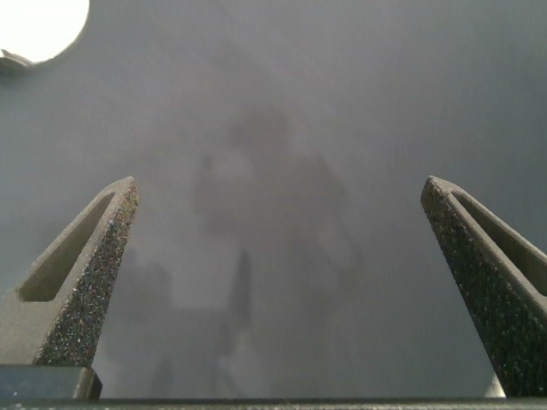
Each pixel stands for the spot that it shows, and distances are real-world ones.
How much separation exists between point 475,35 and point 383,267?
31.1 centimetres

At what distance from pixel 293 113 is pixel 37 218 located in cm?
25.1

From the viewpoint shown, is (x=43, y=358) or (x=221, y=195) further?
(x=221, y=195)

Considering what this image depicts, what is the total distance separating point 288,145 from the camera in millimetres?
367

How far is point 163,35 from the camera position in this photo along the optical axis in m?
0.340

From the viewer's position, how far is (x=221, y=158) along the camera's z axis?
1.126 ft

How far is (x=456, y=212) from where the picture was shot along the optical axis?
0.361ft

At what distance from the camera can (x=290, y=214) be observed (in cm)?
35.8

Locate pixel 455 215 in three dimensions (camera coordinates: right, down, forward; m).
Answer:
(0.052, 0.003, 0.110)

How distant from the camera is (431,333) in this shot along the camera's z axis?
39.2 centimetres

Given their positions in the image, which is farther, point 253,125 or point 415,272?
point 415,272

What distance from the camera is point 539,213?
0.457 metres

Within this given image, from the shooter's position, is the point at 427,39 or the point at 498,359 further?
the point at 427,39

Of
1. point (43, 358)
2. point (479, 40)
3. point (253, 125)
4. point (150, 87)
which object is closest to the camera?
point (43, 358)

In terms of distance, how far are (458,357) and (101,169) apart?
0.400m

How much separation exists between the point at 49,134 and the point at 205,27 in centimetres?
17.6

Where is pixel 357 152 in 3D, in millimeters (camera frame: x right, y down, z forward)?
(86, -55, 390)

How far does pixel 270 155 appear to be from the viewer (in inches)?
14.14

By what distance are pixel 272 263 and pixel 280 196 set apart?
0.211ft

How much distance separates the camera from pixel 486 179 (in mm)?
439

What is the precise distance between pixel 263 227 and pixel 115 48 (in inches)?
8.35

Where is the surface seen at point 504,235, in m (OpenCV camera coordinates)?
(0.060, 0.008, 0.101)

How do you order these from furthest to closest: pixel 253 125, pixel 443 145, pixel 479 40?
1. pixel 479 40
2. pixel 443 145
3. pixel 253 125
